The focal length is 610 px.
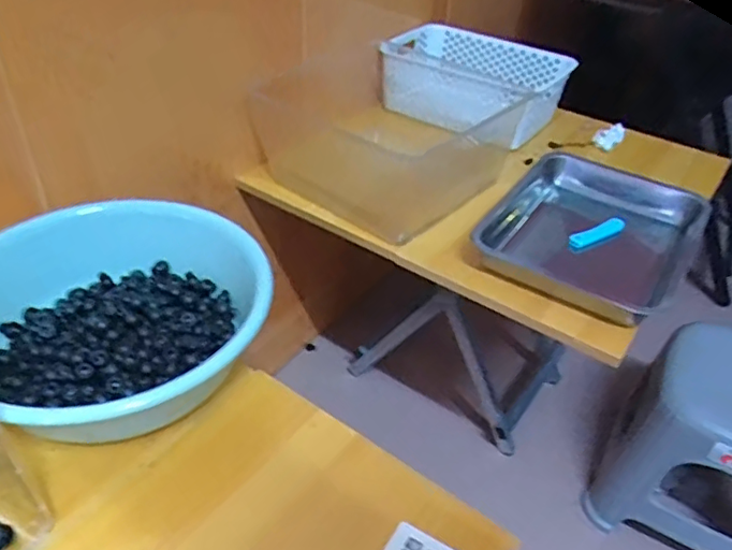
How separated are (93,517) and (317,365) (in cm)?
79.5

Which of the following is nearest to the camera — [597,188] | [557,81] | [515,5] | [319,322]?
[597,188]

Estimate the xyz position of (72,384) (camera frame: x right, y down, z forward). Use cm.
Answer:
(-26.6, 9.9, 55.4)

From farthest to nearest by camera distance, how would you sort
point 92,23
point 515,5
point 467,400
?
point 515,5 > point 467,400 > point 92,23

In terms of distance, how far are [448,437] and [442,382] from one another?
0.456ft

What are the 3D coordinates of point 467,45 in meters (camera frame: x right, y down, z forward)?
(0.187, -0.421, 1.126)

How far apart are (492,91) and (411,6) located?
33.7 centimetres

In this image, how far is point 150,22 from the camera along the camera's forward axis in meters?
0.716

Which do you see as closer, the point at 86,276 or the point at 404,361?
the point at 86,276

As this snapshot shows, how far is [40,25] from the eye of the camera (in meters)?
0.608

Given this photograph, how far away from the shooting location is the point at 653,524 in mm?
953

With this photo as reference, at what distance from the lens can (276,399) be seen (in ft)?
1.935

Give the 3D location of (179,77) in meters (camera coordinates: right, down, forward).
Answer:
(-0.236, -0.250, 0.776)

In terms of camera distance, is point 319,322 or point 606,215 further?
point 319,322

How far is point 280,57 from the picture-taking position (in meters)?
0.878

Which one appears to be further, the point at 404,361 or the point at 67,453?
the point at 404,361

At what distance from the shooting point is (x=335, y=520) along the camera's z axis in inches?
19.91

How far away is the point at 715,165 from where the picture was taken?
1007mm

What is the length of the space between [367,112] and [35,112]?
0.528 metres

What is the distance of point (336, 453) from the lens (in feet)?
1.801

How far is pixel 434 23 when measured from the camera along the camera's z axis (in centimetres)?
115.7

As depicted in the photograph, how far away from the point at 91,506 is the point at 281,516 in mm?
157

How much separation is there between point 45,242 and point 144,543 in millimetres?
320
